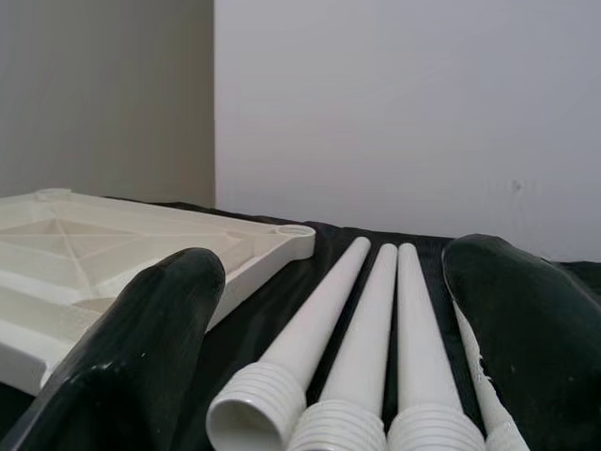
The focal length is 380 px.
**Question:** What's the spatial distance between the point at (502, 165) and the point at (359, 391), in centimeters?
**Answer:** 44.7 centimeters

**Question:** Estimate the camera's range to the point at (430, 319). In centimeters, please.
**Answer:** 27.6 centimeters

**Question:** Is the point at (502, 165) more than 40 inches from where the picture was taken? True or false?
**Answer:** False

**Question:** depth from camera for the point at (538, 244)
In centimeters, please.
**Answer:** 52.4 centimeters

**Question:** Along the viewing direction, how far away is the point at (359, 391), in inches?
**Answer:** 7.9 inches

